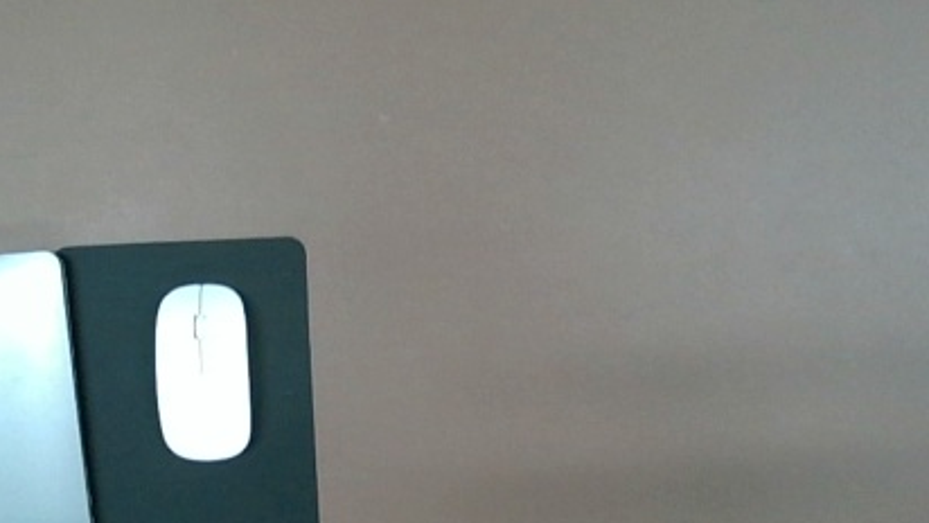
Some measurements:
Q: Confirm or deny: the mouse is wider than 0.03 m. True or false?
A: True
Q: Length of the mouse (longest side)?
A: Around 0.114 m
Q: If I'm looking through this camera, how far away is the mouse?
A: Around 0.563 m
